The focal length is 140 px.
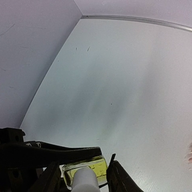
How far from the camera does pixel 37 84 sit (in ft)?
1.95

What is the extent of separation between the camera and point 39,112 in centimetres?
53.0

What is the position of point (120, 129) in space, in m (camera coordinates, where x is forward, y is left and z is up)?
(0.397, -0.073, -0.097)

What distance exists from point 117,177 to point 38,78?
0.60 m

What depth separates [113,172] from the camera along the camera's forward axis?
8.3 centimetres

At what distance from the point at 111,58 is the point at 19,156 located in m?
0.46

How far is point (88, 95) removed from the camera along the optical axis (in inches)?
18.67

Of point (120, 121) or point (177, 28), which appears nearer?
point (120, 121)

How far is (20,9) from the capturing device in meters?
0.40

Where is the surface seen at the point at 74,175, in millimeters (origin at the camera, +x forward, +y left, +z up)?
(87, 15, -57)

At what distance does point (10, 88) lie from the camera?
48.2cm

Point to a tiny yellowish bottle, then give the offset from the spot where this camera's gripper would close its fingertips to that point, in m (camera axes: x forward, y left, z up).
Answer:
(93, 166), offset (0.005, -0.004, -0.004)

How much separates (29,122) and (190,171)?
60.7 cm

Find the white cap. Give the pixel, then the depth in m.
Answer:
[85, 181], 0.067 m

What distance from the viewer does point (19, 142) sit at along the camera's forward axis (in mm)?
119

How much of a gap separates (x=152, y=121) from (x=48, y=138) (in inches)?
14.32

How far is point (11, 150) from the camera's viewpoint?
0.288 feet

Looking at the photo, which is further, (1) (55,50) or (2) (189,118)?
(1) (55,50)

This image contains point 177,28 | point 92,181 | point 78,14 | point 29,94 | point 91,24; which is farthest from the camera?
point 78,14

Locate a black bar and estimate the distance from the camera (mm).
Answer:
[47, 151], 96 mm
